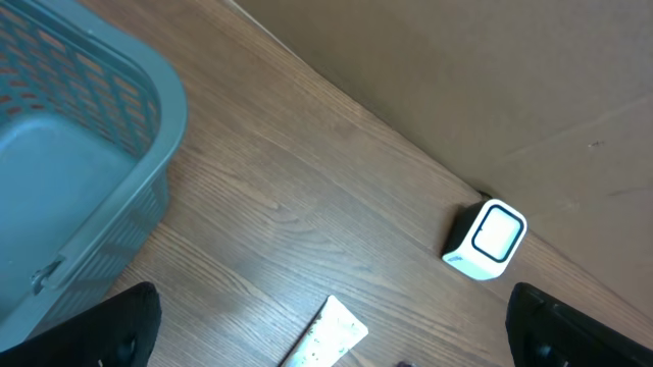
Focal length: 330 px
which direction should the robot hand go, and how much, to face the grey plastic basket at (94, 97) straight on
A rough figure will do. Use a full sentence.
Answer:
The lateral and vertical move bringing the gripper in line with the grey plastic basket is 249 mm to the left and 2 mm up.
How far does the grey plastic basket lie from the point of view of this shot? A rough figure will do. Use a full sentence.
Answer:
In camera coordinates, the grey plastic basket has a depth of 349 mm.
